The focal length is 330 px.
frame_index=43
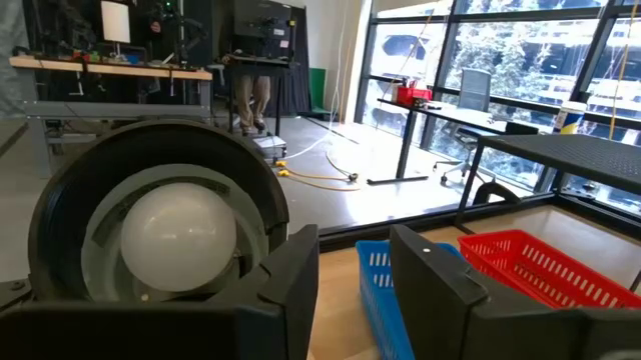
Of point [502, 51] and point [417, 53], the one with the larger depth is point [417, 53].
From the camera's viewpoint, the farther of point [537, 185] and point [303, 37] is point [303, 37].
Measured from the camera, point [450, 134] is three hundred ninety-four centimetres away.
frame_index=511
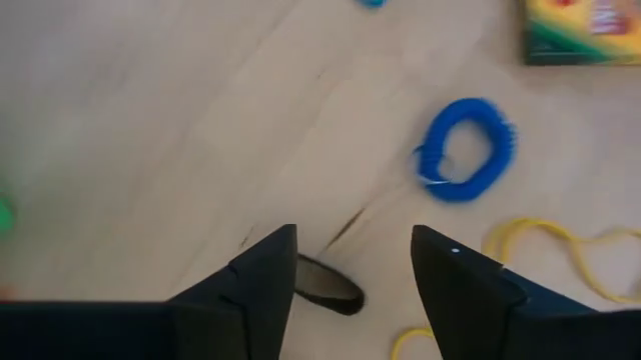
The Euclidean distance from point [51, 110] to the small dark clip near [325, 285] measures seventeen centimetres.
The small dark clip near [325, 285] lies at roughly sixteen centimetres from the camera.
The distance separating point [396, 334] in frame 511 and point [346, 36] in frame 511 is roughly sixteen centimetres.
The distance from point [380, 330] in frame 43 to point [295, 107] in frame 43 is five hundred twenty-three centimetres.
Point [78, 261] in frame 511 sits sixteen centimetres from the camera.
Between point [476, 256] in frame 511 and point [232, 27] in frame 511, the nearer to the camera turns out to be point [476, 256] in frame 511.
